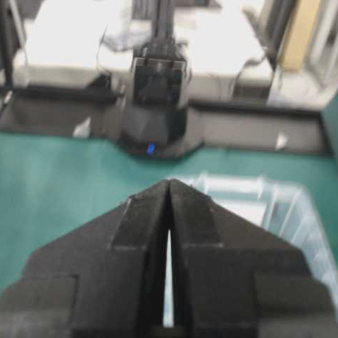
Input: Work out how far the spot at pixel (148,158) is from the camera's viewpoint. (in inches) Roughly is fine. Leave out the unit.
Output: 34
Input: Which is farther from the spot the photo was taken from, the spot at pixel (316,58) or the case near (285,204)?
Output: spot at pixel (316,58)
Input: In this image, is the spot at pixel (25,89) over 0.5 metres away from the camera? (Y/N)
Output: Y
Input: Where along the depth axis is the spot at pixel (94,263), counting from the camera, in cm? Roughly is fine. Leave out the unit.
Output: 9
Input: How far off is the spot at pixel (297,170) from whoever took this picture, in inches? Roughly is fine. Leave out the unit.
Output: 35
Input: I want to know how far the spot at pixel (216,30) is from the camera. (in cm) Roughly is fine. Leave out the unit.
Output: 143
